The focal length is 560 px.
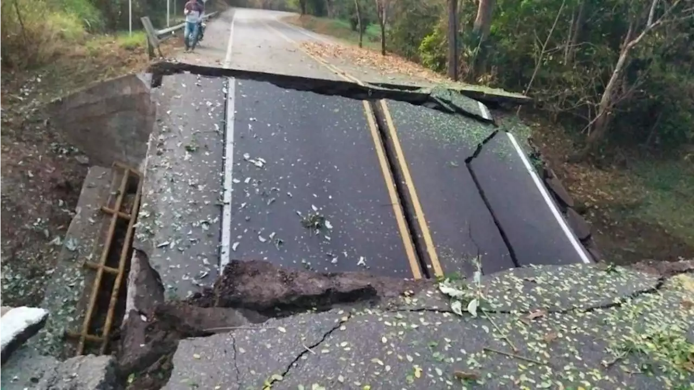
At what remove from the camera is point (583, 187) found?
1388cm

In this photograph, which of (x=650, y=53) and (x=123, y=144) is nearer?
(x=123, y=144)

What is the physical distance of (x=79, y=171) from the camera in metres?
9.11

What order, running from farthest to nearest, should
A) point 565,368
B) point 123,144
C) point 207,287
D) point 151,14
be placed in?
1. point 151,14
2. point 123,144
3. point 207,287
4. point 565,368

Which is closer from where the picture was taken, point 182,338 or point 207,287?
point 182,338

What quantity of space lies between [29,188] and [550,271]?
7.27 meters

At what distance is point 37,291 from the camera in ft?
22.7

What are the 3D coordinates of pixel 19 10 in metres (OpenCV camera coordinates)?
(-6.15, -3.46, 10.43)

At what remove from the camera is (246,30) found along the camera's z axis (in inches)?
874

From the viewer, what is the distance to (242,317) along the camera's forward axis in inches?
145

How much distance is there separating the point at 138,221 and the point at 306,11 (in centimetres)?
3905

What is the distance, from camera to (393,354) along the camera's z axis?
337 centimetres

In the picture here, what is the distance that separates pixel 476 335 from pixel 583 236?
13.7ft

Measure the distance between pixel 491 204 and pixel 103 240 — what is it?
4.97 m

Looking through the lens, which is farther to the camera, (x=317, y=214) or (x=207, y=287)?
(x=317, y=214)

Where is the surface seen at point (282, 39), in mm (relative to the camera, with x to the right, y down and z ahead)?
(-2302, -5585, 19922)

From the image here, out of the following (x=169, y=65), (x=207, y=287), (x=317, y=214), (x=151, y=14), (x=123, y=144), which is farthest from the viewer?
(x=151, y=14)

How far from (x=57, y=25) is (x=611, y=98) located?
1325cm

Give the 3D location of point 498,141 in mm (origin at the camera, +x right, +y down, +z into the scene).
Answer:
(2134, -752, 7828)

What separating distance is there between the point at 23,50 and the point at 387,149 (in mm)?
8014

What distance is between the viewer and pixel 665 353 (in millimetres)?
3691

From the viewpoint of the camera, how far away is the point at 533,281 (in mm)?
4340

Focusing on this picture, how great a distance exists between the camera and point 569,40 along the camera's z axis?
14.8 m
